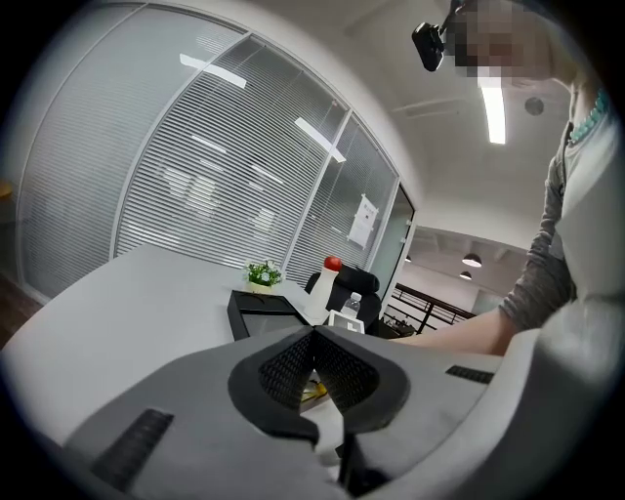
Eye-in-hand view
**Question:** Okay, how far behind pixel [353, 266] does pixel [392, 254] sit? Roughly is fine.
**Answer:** 64 cm

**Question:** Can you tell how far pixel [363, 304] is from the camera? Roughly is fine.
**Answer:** 88 cm

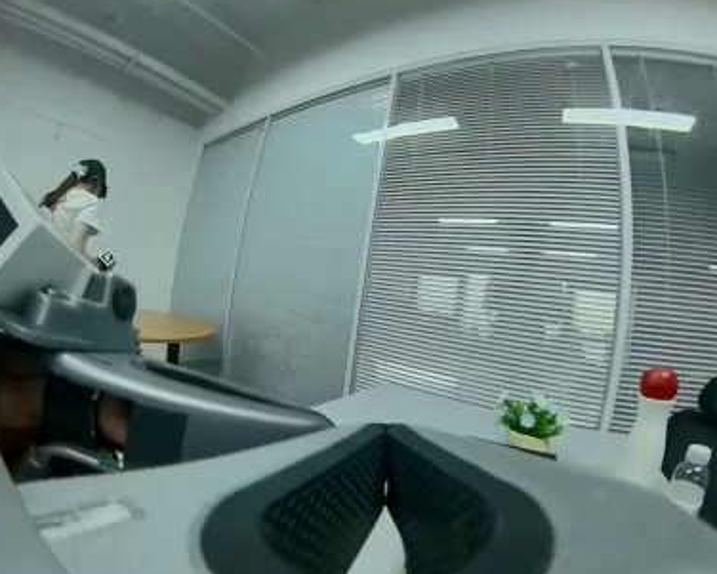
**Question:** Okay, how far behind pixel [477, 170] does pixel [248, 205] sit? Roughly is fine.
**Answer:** 94 cm

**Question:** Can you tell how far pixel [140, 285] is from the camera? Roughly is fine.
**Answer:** 252 cm

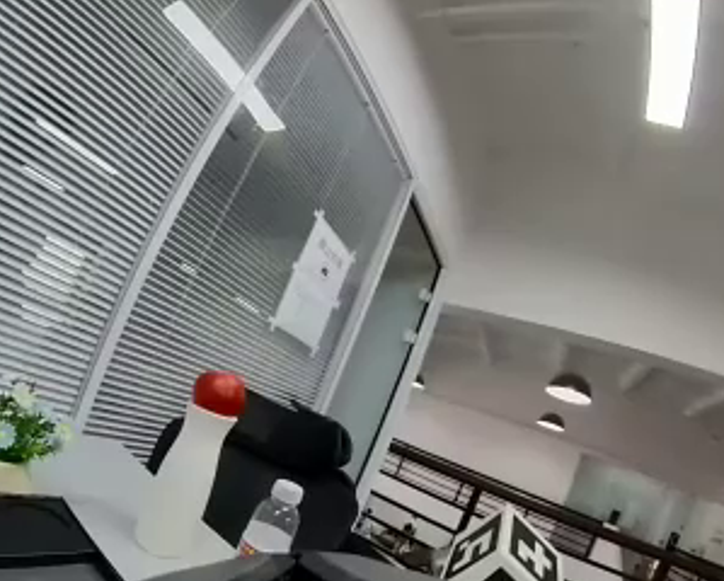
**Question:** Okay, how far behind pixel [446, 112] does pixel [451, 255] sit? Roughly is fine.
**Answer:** 43 cm

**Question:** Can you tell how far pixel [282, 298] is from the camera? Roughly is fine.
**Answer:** 137 cm

